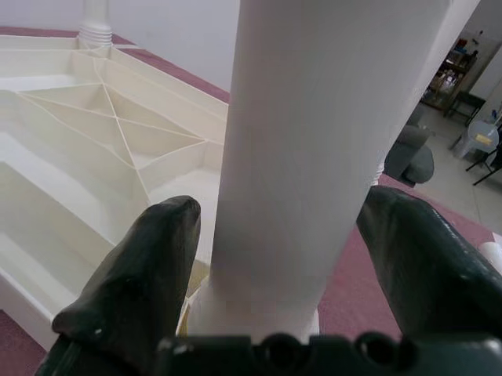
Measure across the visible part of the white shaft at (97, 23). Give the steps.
True size ≈ 4.1 cm
Edges: (81, 23), (108, 23)
Size in the image = 108 − 81 = 27 px
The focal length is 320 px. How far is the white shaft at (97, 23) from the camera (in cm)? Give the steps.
Distance = focal length × true size / size in the image = 320 × 4.1 / 27 = 48.6 cm
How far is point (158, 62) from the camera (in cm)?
66.3
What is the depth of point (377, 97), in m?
0.06
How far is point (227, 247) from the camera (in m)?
0.09
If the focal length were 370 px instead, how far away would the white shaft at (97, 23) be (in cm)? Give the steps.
Distance = focal length × true size / size in the image = 370 × 4.1 / 27 = 56.2 cm
